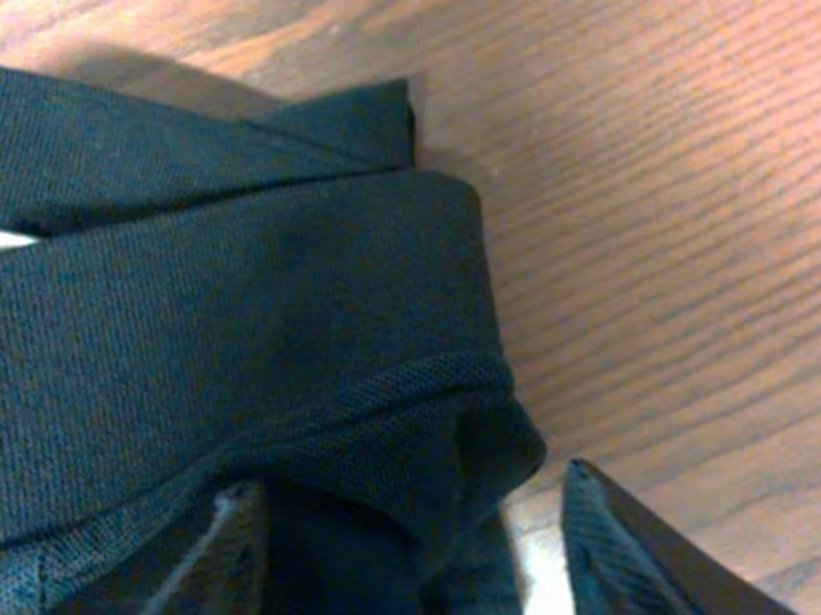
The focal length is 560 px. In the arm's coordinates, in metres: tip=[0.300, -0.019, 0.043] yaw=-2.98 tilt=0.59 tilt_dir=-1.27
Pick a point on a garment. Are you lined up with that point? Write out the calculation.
Garment: pixel (228, 352)
Going straight down, the gripper lands at: (418, 488)
Error right in the picture ≈ -0.042 m
Error up in the picture ≈ 0.027 m
Picture right, in the arm's axes = (cos(yaw), sin(yaw)) = (cos(-2.98), sin(-2.98)) = (-0.987, -0.161)
Picture up, in the arm's axes = (-sin(yaw), cos(yaw)) = (0.161, -0.987)
Move = error right × picture right + error up × picture up = -0.042 × (-0.987, -0.161) + 0.027 × (0.161, -0.987) = (0.046, -0.020) m
New position = tip + move = (0.300, -0.019) + (0.046, -0.020) = (0.346, -0.039) m
Distance to move = √(0.046² + (-0.020)²) = 0.050 m
Lined up (within 0.02 m)? 0.050 ≥ 0.02, so no
